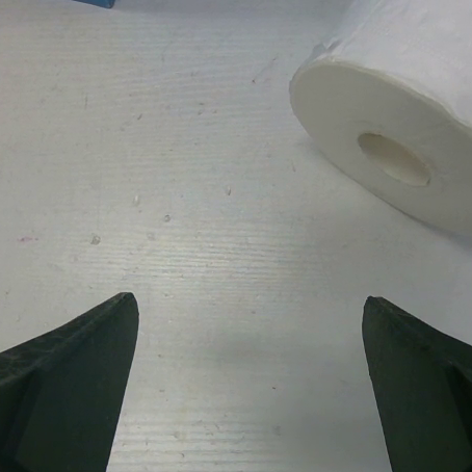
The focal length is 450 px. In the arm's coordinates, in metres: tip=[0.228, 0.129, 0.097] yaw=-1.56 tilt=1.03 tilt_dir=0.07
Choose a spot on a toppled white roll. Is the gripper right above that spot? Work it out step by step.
Toppled white roll: pixel (452, 88)
Going straight down, the gripper lands at: (266, 309)
Gap right in the image ≈ 0.066 m
Gap up in the image ≈ 0.067 m
Image right, in the arm's axes = (cos(yaw), sin(yaw)) = (cos(-1.56), sin(-1.56)) = (0.011, -1.000)
Image up, in the arm's axes = (-sin(yaw), cos(yaw)) = (1.000, 0.011)
Move = gap right · image right + gap up · image up = 0.066 · (0.011, -1.000) + 0.067 · (1.000, 0.011) = (0.068, -0.065) m
Target = tip + move = (0.228, 0.129) + (0.068, -0.065) = (0.296, 0.064) m
Length of the move = √(0.068² + (-0.065)²) = 0.094 m
Lined up (within 0.02 m)? 0.094 ≥ 0.02, so no
